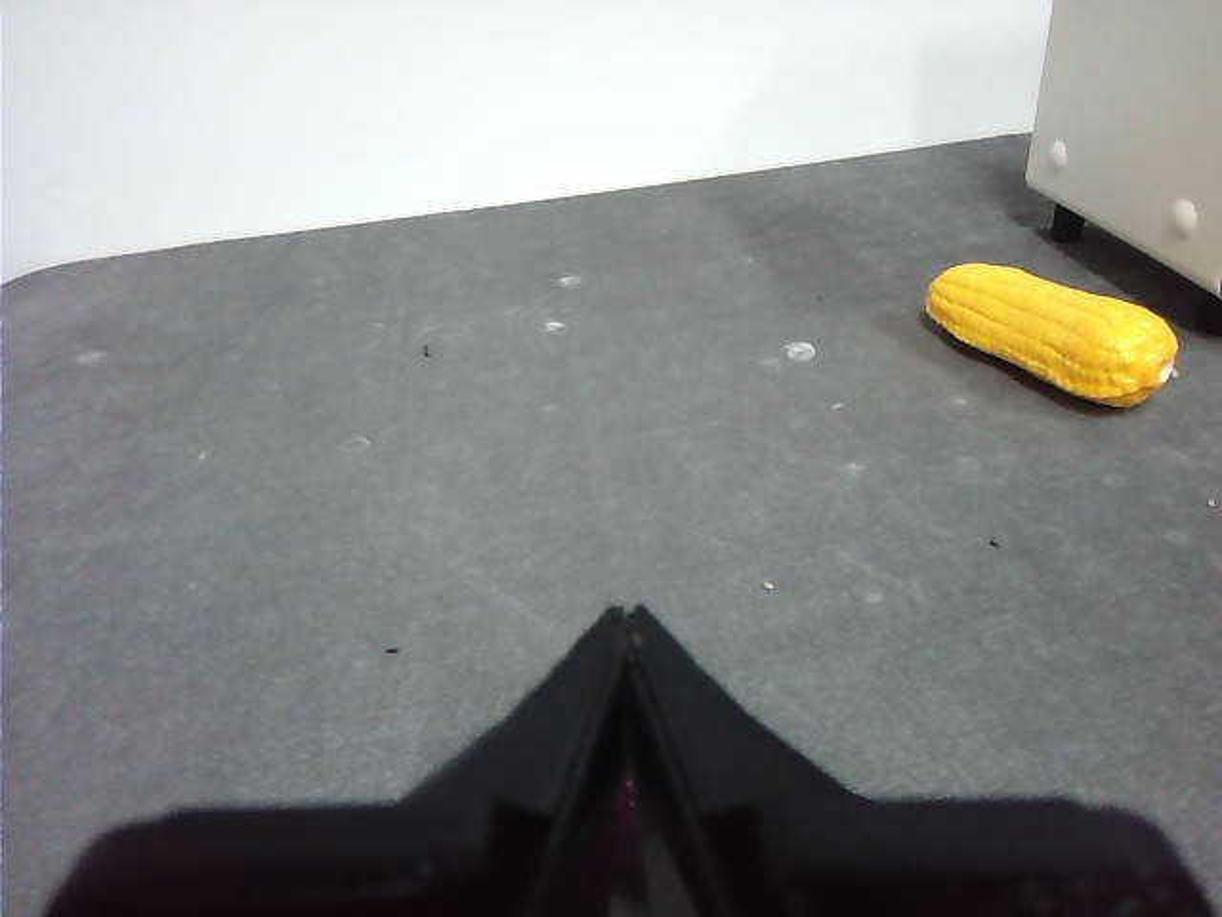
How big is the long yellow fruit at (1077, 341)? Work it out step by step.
Physical size ≈ 12.2 cm
Edge pixels: (928, 296), (1171, 370)
Size in the image = √((1171 − 928)² + (370 − 296)²) = 254 px
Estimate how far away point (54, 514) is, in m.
0.392
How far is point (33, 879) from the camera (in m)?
0.238
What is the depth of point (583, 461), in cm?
39.0
